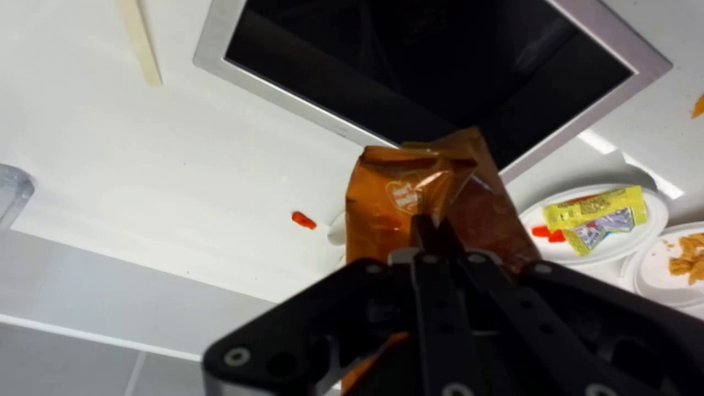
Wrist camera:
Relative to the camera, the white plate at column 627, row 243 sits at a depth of 42.3 cm.
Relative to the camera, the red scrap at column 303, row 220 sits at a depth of 43.7 cm.
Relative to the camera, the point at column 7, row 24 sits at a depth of 28.0 cm.
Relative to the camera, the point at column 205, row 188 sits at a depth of 41.0 cm.
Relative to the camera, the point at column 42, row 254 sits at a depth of 49.2 cm.
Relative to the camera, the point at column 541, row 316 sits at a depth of 9.3 cm.
